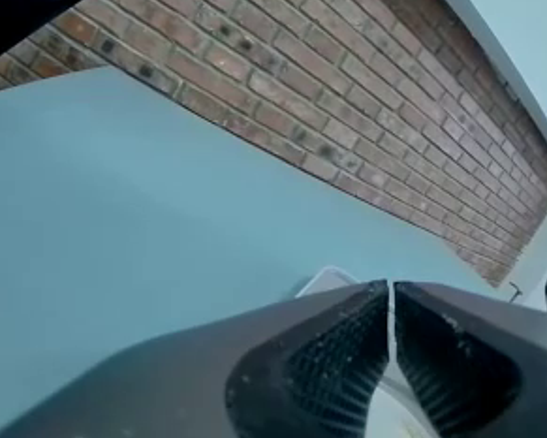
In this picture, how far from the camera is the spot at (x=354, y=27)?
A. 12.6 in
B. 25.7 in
B
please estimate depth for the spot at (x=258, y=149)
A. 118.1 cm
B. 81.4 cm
B
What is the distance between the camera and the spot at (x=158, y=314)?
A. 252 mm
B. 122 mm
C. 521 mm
A
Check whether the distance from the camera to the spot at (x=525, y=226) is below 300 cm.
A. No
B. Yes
B
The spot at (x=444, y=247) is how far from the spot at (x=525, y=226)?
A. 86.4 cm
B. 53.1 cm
A
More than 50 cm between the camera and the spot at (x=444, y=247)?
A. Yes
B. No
A
